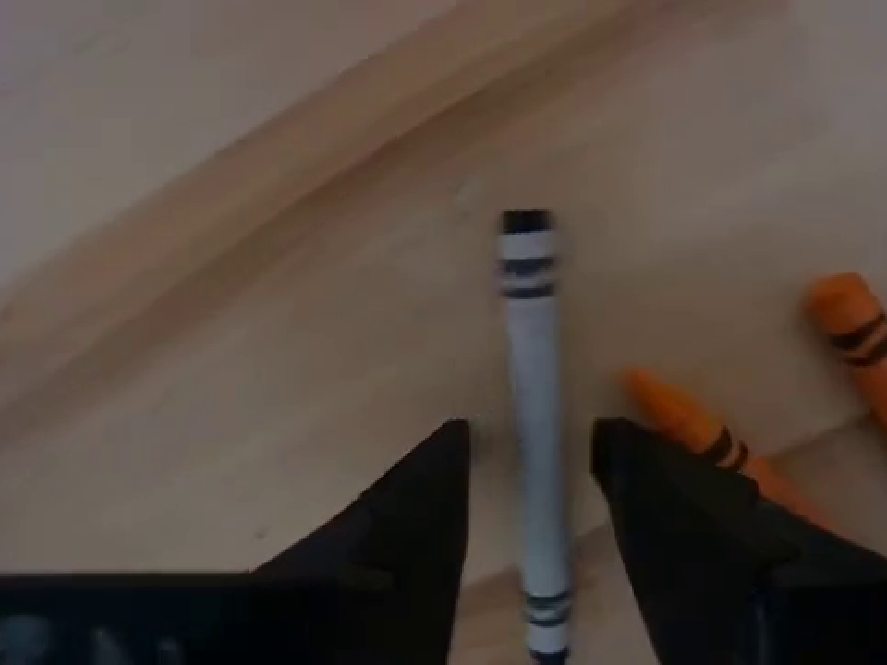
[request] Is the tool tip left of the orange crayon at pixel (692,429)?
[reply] Yes.
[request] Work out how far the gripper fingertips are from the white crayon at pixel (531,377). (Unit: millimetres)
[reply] 17 millimetres.
